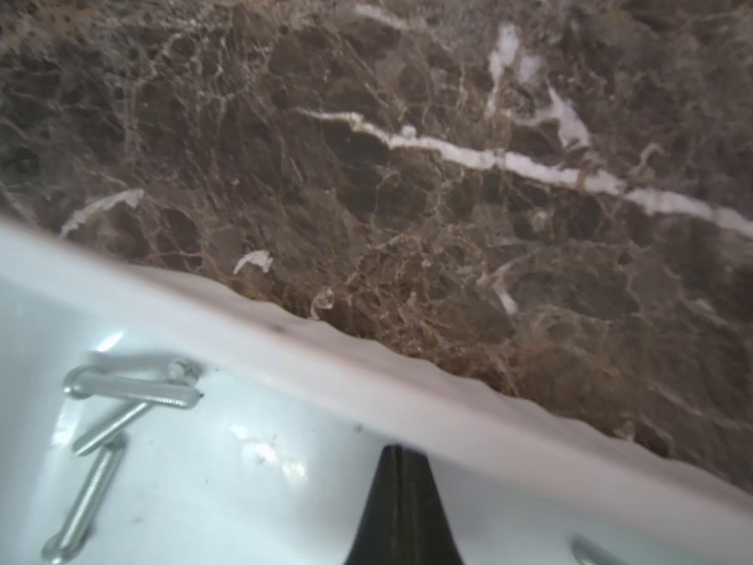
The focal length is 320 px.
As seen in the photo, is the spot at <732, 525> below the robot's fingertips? yes
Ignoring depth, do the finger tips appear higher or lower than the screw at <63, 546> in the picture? higher
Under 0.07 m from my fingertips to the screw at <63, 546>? no
